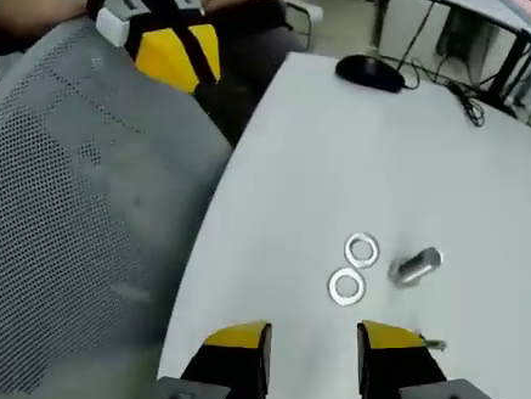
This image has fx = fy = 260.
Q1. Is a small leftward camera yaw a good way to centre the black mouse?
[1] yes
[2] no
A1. 2

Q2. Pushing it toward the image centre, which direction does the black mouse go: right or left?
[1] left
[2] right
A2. 1

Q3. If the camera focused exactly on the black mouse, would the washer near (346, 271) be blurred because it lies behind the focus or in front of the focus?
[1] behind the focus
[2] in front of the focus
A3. 2

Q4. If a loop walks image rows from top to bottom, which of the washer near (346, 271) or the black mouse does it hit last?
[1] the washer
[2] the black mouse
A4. 1

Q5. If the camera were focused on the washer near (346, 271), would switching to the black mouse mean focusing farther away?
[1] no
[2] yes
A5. 2

